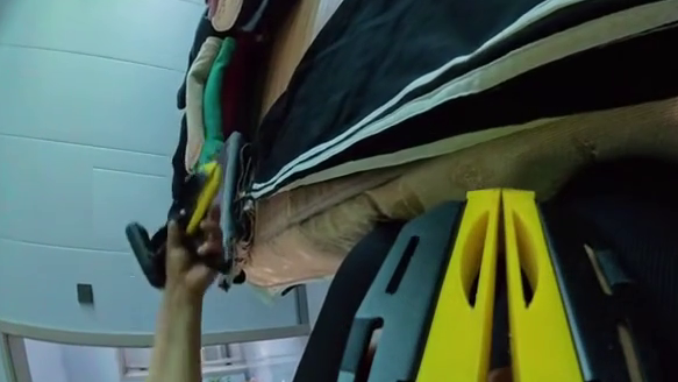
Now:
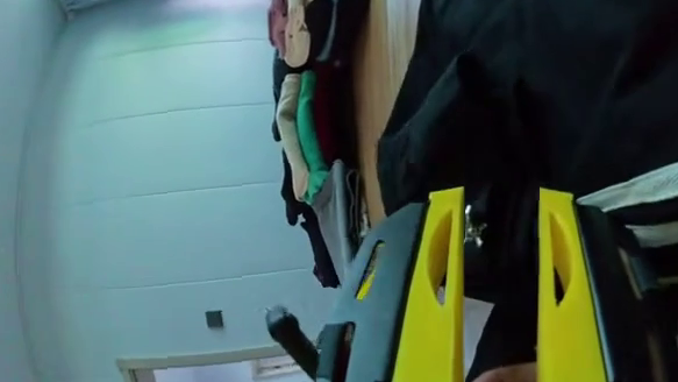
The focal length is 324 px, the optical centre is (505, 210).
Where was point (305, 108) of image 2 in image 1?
[217, 74]
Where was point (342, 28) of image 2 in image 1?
[274, 3]
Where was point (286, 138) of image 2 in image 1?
[191, 101]
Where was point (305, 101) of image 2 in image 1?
[219, 67]
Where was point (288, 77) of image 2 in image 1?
[210, 40]
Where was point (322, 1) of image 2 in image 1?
out of view
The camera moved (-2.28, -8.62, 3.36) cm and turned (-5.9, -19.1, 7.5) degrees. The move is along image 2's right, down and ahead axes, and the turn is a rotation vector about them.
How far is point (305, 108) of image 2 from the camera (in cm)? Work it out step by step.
Match in image 1: (217, 74)
Lens distortion: too large to triangulate
Estimated depth ≈ 103.6 cm
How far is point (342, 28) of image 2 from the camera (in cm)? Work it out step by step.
Match in image 1: (274, 3)
Lens distortion: too large to triangulate
Estimated depth ≈ 95.0 cm
